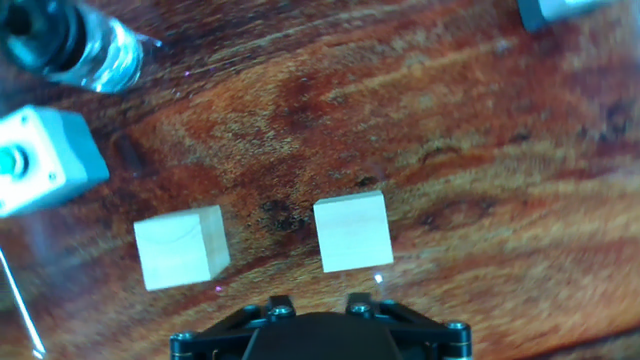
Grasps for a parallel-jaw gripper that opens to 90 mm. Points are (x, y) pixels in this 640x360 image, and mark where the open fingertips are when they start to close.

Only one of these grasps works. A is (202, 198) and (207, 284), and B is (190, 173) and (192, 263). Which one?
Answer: A

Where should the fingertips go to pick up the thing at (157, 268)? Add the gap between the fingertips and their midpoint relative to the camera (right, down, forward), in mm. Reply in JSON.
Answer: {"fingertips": [[176, 197], [197, 290]], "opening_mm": 88, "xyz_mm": [-126, 53, 416]}

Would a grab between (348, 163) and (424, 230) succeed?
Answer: No

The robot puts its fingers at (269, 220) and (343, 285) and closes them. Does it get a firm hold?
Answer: No

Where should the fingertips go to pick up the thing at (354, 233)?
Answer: [[309, 234], [397, 221]]

